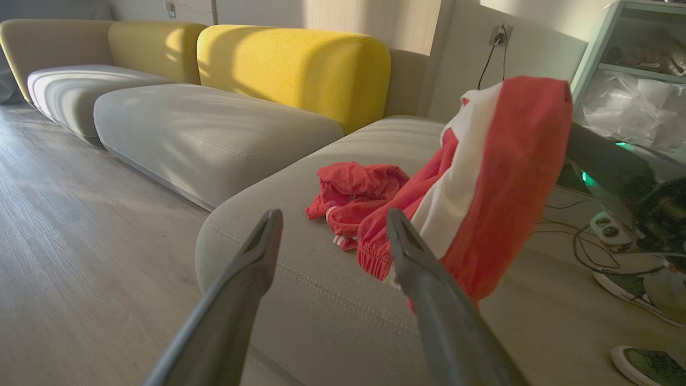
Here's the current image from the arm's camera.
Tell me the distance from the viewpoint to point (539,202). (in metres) Approximately 0.138 metres.
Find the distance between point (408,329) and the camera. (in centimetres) The camera is 33.5 centimetres from point (408,329).
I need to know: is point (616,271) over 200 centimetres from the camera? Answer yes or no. No
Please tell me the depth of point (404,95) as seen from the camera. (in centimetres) Roughly 126.8 centimetres from the viewpoint.
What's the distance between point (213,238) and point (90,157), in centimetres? approx 140.4 centimetres
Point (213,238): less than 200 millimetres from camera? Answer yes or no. No
